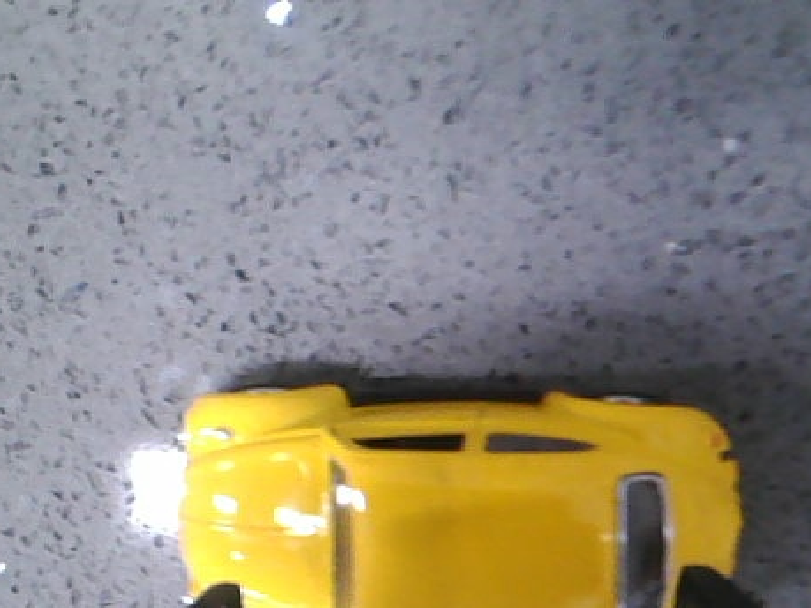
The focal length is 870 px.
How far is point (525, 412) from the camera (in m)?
0.156
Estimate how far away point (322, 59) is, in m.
0.169
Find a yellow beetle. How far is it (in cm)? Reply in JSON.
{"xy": [444, 529], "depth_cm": 14.2}
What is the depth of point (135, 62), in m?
0.172
